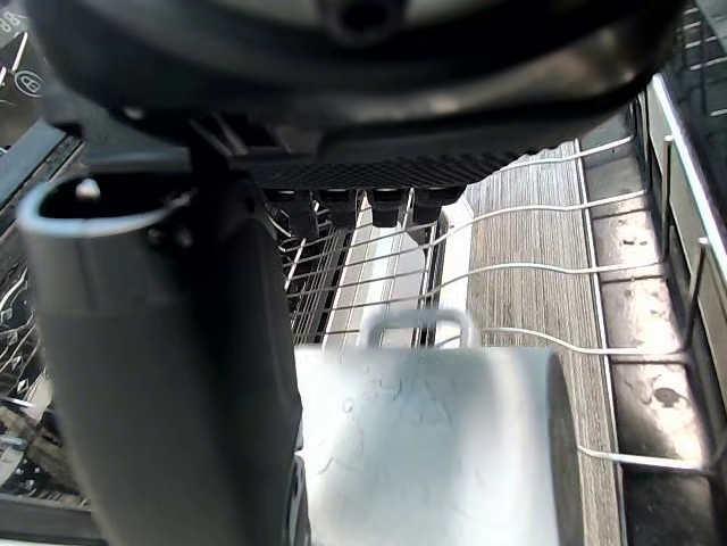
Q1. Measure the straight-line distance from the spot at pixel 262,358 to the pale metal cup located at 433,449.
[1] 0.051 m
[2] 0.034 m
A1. [1] 0.051 m

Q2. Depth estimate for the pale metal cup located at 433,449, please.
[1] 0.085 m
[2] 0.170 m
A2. [1] 0.085 m

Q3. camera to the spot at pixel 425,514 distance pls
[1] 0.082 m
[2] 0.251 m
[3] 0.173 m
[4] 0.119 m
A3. [1] 0.082 m

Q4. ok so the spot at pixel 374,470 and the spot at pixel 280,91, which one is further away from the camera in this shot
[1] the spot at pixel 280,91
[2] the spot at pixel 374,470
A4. [2] the spot at pixel 374,470

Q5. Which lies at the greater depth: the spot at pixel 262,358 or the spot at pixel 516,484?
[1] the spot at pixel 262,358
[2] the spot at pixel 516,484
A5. [2] the spot at pixel 516,484

